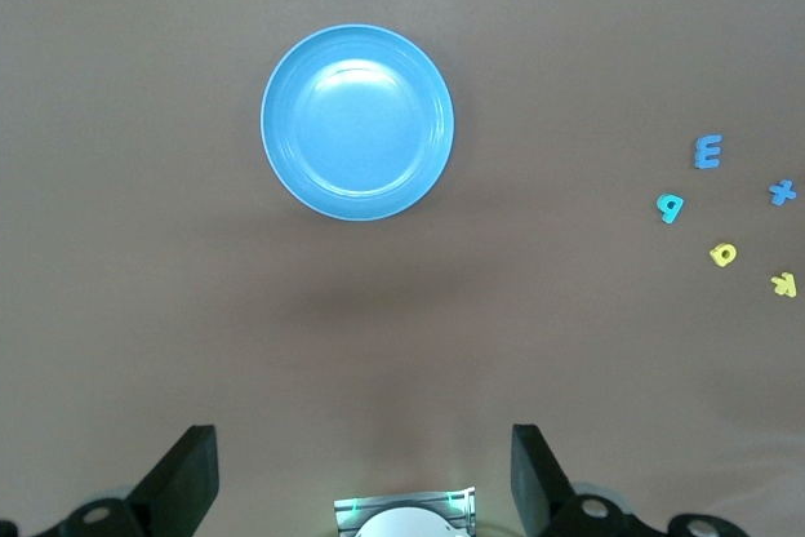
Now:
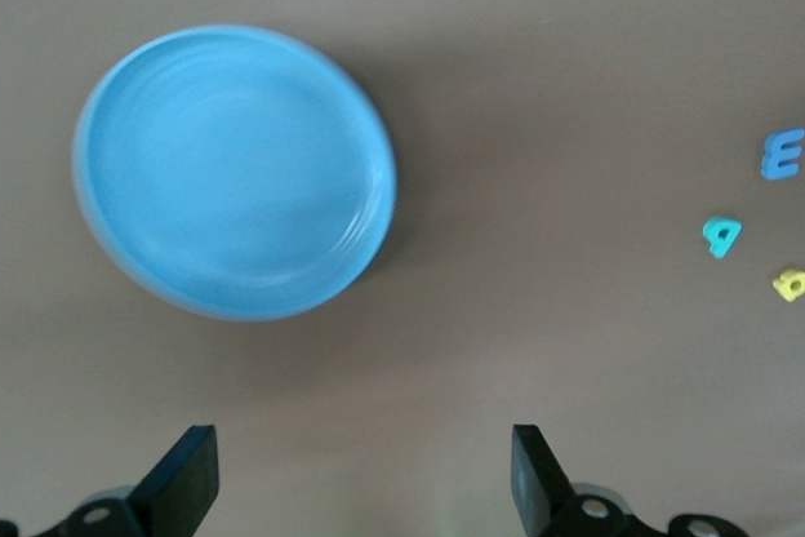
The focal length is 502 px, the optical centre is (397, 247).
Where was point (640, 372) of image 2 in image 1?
[613, 314]
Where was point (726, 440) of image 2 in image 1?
[682, 389]
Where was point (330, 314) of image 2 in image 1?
[393, 233]
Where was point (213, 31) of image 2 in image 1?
[358, 27]
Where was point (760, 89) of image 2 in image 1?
[690, 105]
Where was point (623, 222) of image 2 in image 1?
[600, 188]
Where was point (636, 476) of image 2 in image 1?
[610, 415]
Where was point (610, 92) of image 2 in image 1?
[592, 95]
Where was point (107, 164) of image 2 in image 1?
[274, 102]
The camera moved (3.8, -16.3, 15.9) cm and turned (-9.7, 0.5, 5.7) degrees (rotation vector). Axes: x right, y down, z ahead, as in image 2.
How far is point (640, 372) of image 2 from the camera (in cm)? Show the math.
Same point in image 1: (613, 314)
Lens distortion: small
Corrected for the turn = (613, 314) rotated by (9.7, -0.5, -5.7) degrees = (608, 207)
Disparity in y = 207 - 372 = -165 px
Pixels from centre = 207 - 247 = -40 px
Depth = (focal length · move down - pixels from centre · move ahead) / disparity = (502 · (-16.3) - (-40) · 15.9) / (-165) = (-8182.6 - (-636)) / (-165) = -7546.6 / (-165) = 45.7 cm
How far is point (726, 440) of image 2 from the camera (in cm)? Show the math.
Same point in image 1: (682, 389)
Lens distortion: small
Corrected for the turn = (682, 389) rotated by (9.7, -0.5, -5.7) degrees = (677, 273)
Disparity in y = 273 - 440 = -167 px
Pixels from centre = 273 - 247 = 26 px
Depth = (focal length · move down - pixels from centre · move ahead) / disparity = (502 · (-16.3) - 26 · 15.9) / (-167) = (-8182.6 - 413.4) / (-167) = -8596 / (-167) = 51.5 cm
